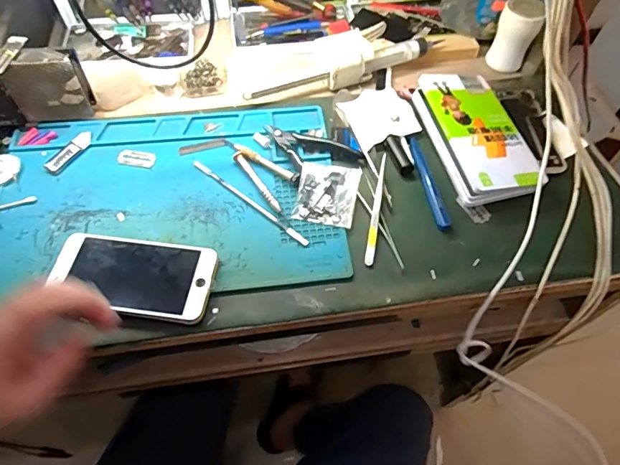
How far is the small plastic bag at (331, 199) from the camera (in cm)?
49.0
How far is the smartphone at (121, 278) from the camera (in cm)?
43.1
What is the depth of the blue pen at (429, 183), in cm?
50.5
